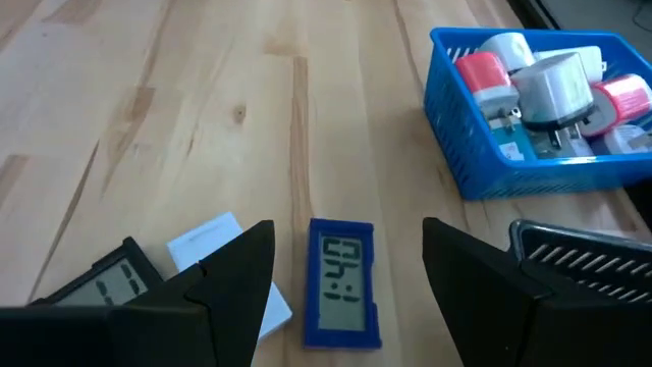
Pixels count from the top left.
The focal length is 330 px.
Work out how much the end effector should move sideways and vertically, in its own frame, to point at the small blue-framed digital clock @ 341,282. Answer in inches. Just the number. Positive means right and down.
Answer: -0.1, 1.9
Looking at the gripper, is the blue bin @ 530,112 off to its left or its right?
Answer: right
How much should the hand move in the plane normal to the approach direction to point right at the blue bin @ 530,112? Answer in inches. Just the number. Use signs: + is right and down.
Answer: 4.1, -1.1
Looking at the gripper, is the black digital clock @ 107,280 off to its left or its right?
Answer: left
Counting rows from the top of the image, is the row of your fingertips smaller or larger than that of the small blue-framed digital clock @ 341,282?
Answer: smaller
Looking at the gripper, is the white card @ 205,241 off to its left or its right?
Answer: left
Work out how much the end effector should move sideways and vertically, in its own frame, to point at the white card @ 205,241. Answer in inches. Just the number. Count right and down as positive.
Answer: -2.7, 1.1
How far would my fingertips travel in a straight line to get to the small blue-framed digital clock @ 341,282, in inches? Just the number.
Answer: 2.5
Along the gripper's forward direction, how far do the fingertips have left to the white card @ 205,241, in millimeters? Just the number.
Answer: 46
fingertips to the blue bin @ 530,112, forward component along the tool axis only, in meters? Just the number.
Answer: 0.093
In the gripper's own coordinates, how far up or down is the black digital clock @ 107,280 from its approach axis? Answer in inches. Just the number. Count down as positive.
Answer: 1.6
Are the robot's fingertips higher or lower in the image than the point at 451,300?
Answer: higher
